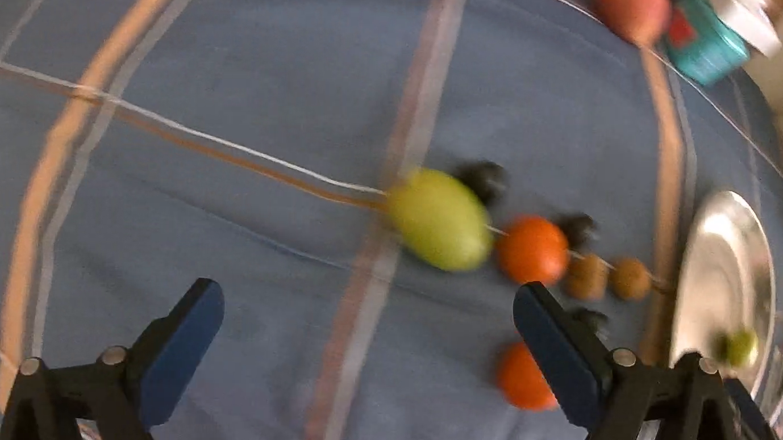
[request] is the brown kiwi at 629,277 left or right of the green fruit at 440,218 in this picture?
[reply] right
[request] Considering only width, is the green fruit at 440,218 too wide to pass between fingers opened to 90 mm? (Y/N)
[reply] N
